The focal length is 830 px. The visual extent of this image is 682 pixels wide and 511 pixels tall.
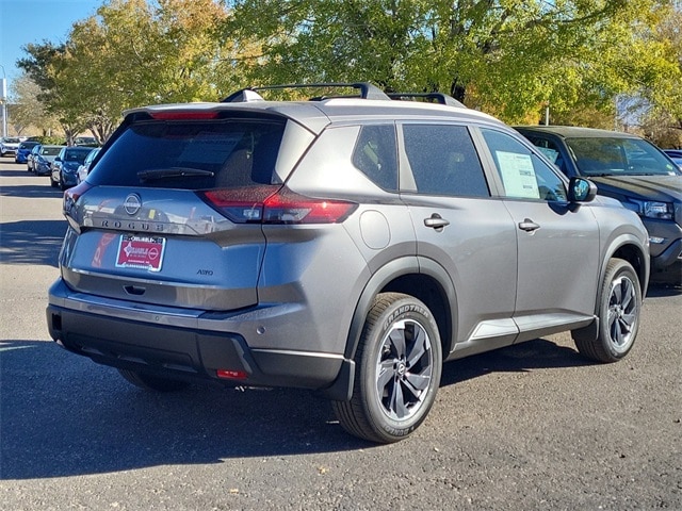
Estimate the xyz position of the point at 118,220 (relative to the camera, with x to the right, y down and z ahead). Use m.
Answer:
(-1.17, -0.18, 4.39)

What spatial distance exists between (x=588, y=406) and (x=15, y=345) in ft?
14.5

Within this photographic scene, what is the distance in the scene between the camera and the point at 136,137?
4.73 m

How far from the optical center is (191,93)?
24828mm

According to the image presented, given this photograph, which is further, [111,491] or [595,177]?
[595,177]

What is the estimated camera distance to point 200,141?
14.5 ft

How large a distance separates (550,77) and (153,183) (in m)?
10.2

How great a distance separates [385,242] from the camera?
4.39 meters

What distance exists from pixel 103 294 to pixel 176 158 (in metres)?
0.83

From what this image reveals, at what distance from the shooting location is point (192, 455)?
445cm

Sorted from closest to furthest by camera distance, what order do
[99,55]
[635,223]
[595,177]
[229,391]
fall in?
[229,391] < [635,223] < [595,177] < [99,55]

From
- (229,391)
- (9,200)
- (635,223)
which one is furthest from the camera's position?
(9,200)

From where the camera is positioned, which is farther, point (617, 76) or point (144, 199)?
point (617, 76)

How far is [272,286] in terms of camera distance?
4.02 metres

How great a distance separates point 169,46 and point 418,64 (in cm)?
2019

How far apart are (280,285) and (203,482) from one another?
1046 mm

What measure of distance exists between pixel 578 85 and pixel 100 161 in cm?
1040

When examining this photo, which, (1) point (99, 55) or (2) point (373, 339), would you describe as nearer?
(2) point (373, 339)

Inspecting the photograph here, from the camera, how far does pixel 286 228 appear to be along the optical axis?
4.04 metres

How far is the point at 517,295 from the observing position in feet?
17.7

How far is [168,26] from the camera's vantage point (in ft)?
104

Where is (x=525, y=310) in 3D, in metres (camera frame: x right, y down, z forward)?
(1.23, 0.37, 5.53)

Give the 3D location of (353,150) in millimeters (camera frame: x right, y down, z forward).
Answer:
(66, -569, 4500)
